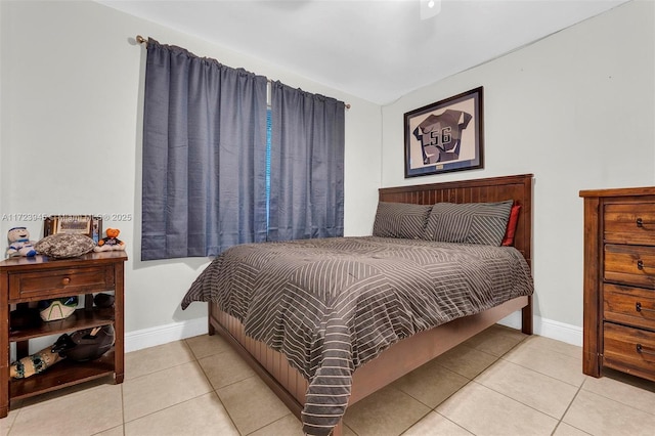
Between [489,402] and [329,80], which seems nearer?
[489,402]

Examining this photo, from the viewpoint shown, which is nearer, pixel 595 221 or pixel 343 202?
pixel 595 221

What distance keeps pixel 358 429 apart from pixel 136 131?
2267 mm

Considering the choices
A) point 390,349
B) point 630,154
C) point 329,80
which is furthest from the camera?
point 329,80

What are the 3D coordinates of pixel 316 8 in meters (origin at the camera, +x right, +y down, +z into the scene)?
(-0.07, -1.44, 1.96)

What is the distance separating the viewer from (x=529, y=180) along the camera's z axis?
230 centimetres

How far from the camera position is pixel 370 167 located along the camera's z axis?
3.50 meters

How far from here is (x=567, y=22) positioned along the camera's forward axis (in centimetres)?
209

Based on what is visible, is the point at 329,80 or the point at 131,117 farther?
the point at 329,80

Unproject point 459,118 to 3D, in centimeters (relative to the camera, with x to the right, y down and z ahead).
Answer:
(129, -98, 279)

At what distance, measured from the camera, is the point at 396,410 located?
1.36 metres

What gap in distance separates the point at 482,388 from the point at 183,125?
8.41 ft

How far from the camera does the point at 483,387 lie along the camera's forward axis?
1.55 m

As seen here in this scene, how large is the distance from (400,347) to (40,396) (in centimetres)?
183

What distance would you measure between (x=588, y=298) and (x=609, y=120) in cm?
125

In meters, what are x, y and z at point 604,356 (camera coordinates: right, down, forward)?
(1.56, 0.78, 1.61)

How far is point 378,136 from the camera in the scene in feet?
11.8

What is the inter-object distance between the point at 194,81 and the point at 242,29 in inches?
21.1

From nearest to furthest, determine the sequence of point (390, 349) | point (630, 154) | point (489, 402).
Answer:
point (390, 349)
point (489, 402)
point (630, 154)

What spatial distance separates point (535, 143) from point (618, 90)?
0.54 m

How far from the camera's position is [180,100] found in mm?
2105

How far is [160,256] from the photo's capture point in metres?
2.04

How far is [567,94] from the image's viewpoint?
2152 mm
